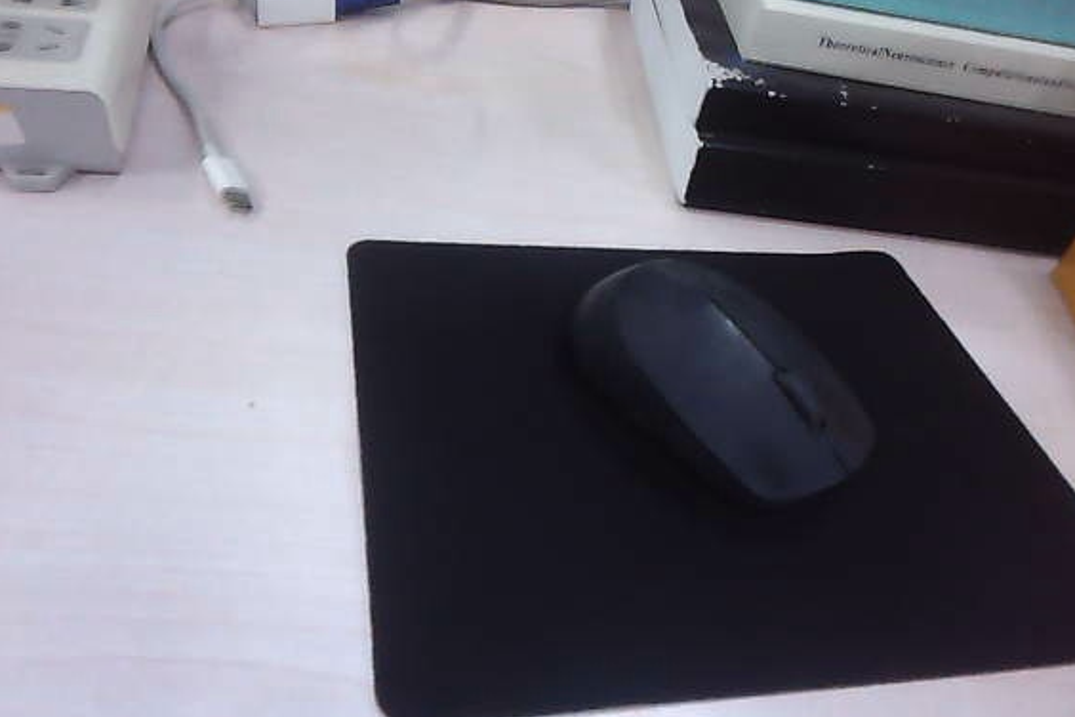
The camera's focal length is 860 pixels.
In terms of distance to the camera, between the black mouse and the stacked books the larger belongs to the stacked books.
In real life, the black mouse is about 93 mm long.
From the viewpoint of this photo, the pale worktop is 212 mm away.
